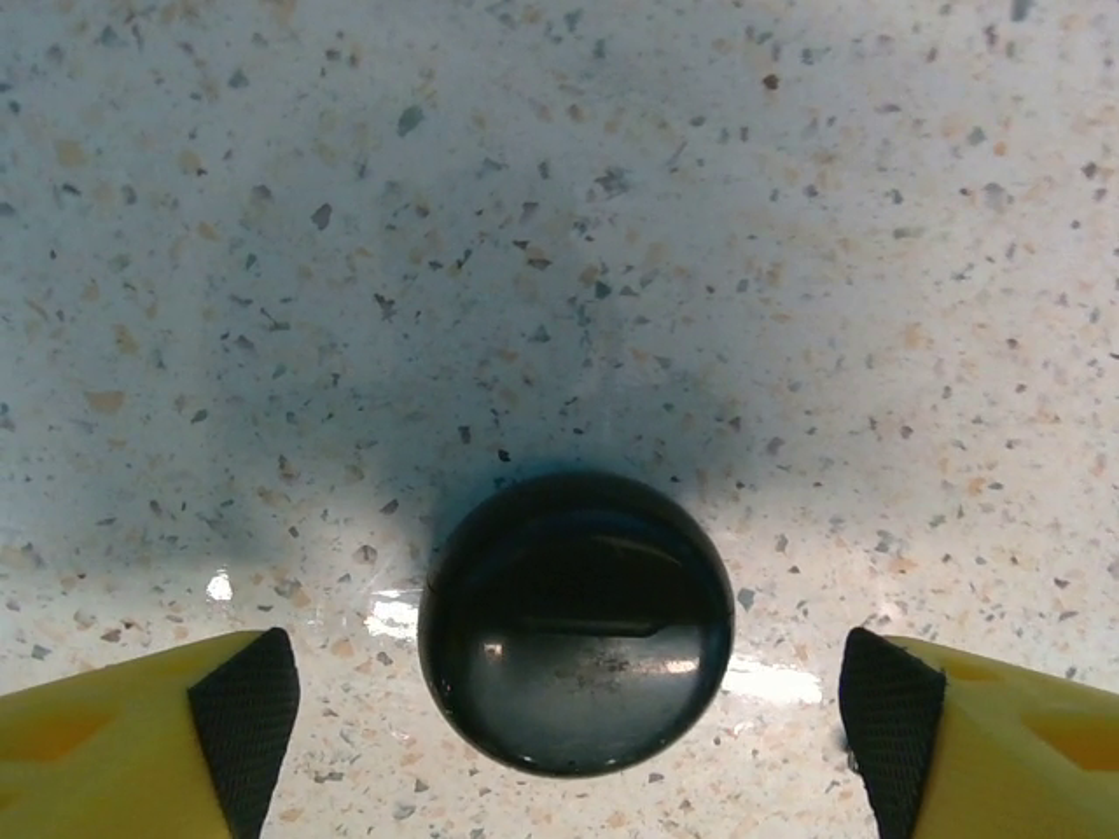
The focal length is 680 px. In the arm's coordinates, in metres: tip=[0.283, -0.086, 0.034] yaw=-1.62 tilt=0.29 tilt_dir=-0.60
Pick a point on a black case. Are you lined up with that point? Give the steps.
Black case: at (576, 621)
Where the gripper would land: (568, 668)
Error right in the image: about 0.001 m
Error up in the image: about 0.007 m
Image right, in the arm's axes = (cos(yaw), sin(yaw)) = (cos(-1.62), sin(-1.62)) = (-0.049, -0.999)
Image up, in the arm's axes = (-sin(yaw), cos(yaw)) = (0.999, -0.049)
Move = error right * image right + error up * image up = 0.001 * (-0.049, -0.999) + 0.007 * (0.999, -0.049) = (0.007, -0.001) m
New position = tip + move = (0.283, -0.086) + (0.007, -0.001) = (0.290, -0.087) m
Length of the move = sqrt(0.007^2 + (-0.001)^2) = 0.007 m
Lined up (within 0.02 m)? 0.007 < 0.02, so yes
